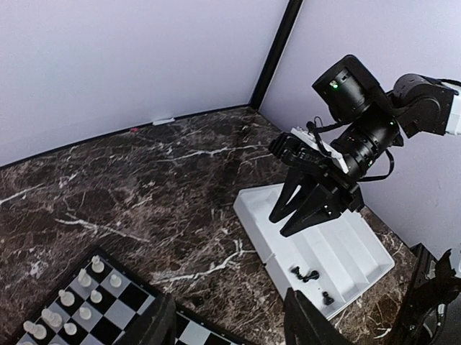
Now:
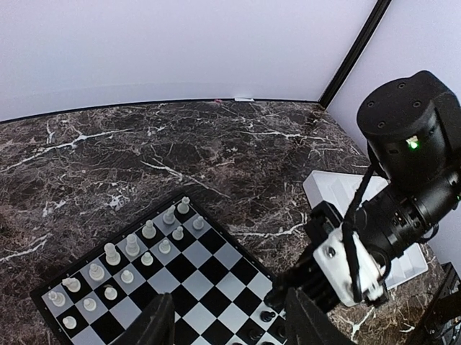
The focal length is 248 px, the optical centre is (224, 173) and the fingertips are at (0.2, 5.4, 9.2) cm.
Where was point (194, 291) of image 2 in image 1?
out of view
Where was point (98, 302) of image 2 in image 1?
out of view
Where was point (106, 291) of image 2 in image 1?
out of view
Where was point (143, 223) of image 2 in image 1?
[62, 289]
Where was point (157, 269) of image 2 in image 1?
[82, 337]
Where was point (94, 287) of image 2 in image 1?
out of view
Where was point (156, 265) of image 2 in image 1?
[81, 333]
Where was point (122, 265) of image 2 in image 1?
[49, 338]
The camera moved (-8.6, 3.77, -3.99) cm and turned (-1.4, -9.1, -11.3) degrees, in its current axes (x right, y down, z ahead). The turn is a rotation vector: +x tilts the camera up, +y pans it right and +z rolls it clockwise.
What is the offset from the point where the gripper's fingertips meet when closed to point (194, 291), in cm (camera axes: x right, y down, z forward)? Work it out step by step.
Match in image 1: out of view, so can't triangulate
Depth by eye ≈ 29.3 cm
Right of the camera ≈ -3.8 cm
Down from the camera ≈ 15.2 cm
From the fingertips = (right, down, depth) - fingertips = (-3.8, 15.2, 29.3) - (0.2, 5.4, 9.2) = (-4.0, 9.8, 20.1) cm
If I closed now, would that point be between the fingertips? no
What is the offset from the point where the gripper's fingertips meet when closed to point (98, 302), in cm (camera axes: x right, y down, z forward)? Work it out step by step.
Match in image 1: out of view, so can't triangulate
Depth by eye ≈ 24.5 cm
Right of the camera ≈ -15.3 cm
Down from the camera ≈ 15.6 cm
From the fingertips = (right, down, depth) - fingertips = (-15.3, 15.6, 24.5) - (0.2, 5.4, 9.2) = (-15.5, 10.2, 15.3) cm
If I closed now, would that point be between the fingertips? no
